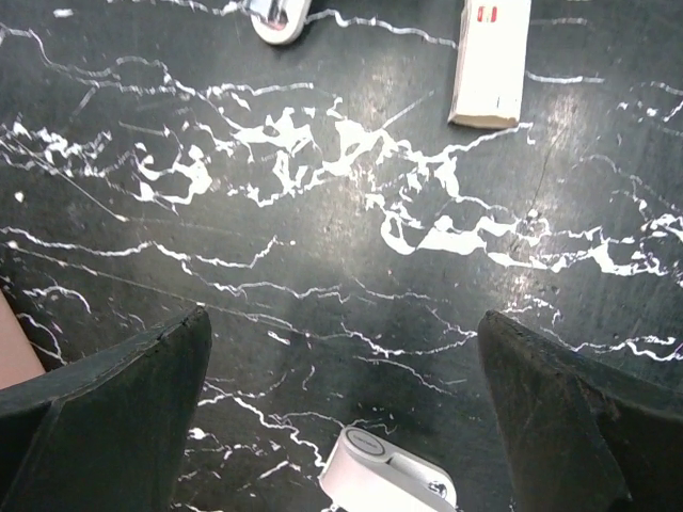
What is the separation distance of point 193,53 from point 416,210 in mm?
143

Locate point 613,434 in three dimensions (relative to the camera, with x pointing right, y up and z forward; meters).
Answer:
(0.044, -0.029, 0.072)

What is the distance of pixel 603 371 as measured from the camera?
0.300ft

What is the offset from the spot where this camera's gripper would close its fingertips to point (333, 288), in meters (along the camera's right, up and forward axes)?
(-0.004, 0.003, 0.086)

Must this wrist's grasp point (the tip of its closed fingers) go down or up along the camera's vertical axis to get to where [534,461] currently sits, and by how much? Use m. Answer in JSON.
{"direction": "down", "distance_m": 0.027}

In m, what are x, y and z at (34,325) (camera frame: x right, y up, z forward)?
(-0.169, -0.039, 0.255)

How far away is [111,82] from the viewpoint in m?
0.25

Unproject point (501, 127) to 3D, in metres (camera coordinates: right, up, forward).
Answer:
(0.078, 0.062, 0.222)

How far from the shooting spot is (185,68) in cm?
24.4

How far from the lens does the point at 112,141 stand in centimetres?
24.9

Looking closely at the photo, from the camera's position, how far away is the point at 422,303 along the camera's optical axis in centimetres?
23.1

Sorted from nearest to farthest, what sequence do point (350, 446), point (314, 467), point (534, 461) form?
point (534, 461), point (350, 446), point (314, 467)

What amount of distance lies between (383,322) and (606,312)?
0.11 meters

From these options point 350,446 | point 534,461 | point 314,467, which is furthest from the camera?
point 314,467

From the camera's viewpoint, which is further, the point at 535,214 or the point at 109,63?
the point at 109,63

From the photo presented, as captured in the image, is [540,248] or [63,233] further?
[63,233]

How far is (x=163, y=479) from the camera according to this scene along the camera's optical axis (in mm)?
113

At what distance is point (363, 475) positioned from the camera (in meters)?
0.20

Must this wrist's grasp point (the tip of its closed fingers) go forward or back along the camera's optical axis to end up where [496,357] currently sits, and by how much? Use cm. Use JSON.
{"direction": "back", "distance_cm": 2.1}

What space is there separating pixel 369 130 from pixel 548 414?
0.17 m

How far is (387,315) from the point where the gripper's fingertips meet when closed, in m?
0.09

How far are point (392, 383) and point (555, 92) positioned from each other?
6.48 inches

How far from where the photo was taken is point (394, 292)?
0.23m

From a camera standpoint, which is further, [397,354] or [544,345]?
[397,354]

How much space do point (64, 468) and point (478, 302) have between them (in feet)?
0.63

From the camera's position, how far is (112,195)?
0.817 feet

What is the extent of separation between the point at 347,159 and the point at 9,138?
0.19 metres
